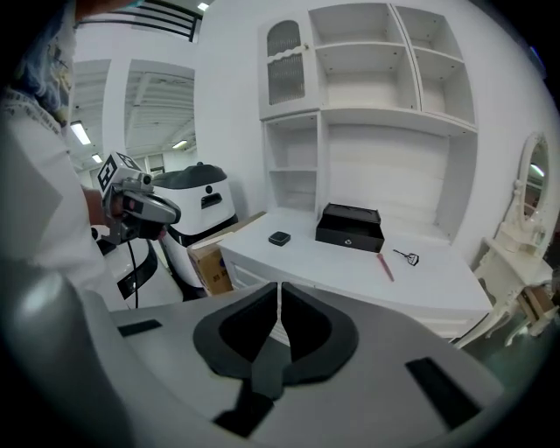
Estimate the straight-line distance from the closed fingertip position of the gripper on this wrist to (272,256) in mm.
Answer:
319

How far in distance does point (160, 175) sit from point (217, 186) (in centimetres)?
40.2

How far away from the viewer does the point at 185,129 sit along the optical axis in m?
3.172

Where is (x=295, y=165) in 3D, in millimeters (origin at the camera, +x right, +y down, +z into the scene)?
(101, -357, 821)

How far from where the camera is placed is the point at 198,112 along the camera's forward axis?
1088 millimetres

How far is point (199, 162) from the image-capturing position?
74.5cm

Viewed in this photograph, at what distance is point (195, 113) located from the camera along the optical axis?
1115 mm

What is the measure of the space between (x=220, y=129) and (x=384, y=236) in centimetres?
144.7

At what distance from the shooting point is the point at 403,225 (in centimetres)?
54.3

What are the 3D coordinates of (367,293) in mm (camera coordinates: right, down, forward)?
(213, 177, 263)

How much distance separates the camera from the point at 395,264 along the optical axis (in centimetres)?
33.2

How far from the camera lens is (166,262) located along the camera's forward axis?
34.08 inches

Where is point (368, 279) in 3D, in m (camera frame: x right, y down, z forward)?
(0.240, 0.159, 0.301)

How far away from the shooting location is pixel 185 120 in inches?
105.42

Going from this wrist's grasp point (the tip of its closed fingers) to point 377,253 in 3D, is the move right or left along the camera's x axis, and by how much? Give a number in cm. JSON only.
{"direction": "right", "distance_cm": 34.6}

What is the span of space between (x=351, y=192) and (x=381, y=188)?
0.565ft

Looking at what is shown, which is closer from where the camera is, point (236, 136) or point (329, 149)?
point (329, 149)

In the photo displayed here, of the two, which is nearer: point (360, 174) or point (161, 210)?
point (161, 210)

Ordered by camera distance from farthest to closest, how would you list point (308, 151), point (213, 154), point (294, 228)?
point (213, 154)
point (308, 151)
point (294, 228)

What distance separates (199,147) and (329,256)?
5.559 feet

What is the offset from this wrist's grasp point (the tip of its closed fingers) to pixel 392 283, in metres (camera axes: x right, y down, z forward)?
(0.308, 0.116, 0.165)

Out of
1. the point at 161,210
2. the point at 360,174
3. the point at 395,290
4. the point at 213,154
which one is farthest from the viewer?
the point at 213,154

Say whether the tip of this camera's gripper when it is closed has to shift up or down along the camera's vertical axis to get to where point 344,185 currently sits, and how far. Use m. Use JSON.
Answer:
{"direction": "up", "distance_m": 0.265}

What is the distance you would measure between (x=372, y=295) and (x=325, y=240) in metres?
0.246

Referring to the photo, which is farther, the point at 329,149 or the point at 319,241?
the point at 329,149

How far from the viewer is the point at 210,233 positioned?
2.773ft

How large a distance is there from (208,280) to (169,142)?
5.764m
